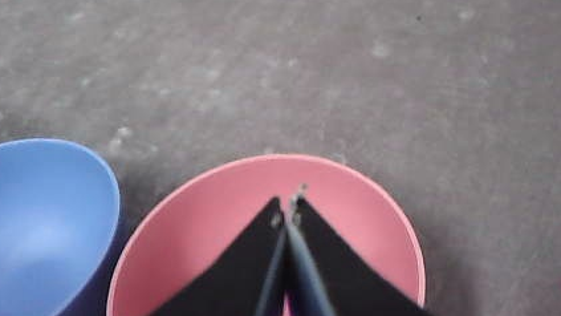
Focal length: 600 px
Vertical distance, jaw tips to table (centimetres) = 21.2
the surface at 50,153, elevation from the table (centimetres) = 6.3
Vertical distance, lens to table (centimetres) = 32.0
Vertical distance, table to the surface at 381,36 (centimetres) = 0.0
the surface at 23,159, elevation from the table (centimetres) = 5.8
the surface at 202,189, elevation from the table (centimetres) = 6.6
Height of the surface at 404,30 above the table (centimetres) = 0.0
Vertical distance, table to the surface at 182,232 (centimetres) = 5.1
